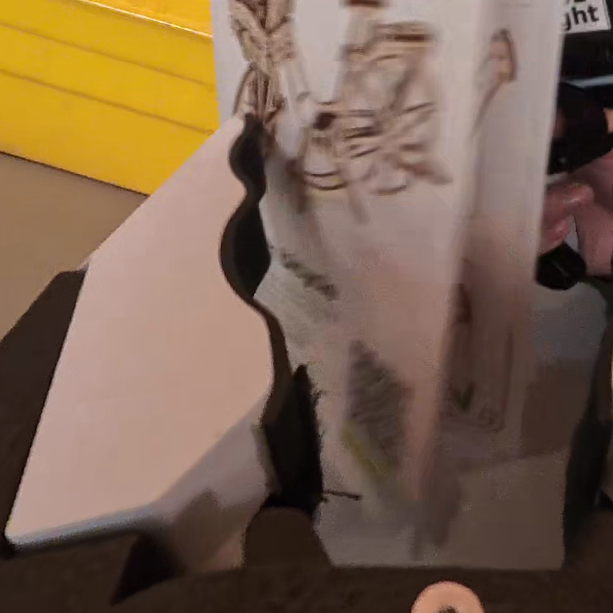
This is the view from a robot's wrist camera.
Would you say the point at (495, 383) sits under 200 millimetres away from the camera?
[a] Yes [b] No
a
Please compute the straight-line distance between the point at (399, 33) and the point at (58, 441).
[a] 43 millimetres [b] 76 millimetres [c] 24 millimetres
b
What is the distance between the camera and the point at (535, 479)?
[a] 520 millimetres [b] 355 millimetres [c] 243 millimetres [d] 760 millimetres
c
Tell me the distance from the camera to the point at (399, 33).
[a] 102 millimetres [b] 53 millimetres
a
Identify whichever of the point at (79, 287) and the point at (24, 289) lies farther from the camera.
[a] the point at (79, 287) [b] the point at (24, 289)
b
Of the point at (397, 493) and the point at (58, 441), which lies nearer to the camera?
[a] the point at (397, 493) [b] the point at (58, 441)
b
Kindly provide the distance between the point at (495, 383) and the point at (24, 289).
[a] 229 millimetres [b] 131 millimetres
a
